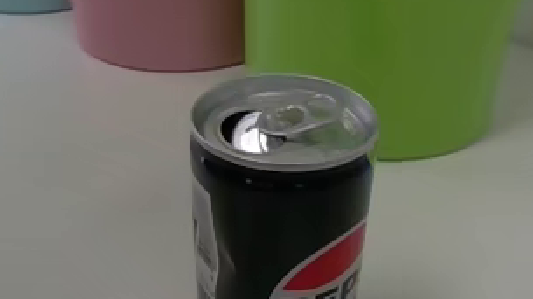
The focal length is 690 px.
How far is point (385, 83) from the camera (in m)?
0.344
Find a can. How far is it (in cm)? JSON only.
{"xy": [280, 193], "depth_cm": 17.4}
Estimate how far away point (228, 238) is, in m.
0.189
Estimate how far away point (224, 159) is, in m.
0.175
